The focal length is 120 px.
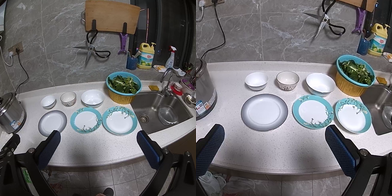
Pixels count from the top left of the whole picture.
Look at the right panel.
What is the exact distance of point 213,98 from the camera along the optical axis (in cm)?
52.8

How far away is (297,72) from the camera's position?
78.5 cm

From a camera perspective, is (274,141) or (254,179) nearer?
(274,141)

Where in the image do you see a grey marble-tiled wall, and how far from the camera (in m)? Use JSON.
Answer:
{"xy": [274, 29], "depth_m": 0.616}

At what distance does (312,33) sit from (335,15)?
0.625ft

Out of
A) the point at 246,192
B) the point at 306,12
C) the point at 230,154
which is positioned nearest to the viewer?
the point at 230,154

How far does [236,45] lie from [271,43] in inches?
8.72

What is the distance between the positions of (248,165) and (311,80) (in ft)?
1.845

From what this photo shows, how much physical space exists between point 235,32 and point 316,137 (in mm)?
712

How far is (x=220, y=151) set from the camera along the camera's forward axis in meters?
0.406

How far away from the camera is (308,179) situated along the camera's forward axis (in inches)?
44.81

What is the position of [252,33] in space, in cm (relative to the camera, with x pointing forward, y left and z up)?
(61.6, 23.0, 37.8)

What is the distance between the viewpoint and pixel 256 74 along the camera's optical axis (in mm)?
716

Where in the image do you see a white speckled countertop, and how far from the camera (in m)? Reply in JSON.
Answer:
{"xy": [282, 148], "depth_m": 0.464}

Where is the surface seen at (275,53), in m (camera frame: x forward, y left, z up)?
(0.717, 0.107, 0.270)

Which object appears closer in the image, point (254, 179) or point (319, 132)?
point (319, 132)

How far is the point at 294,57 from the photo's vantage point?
2.429 feet

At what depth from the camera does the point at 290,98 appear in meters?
0.640

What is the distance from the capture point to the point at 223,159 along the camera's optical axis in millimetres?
388
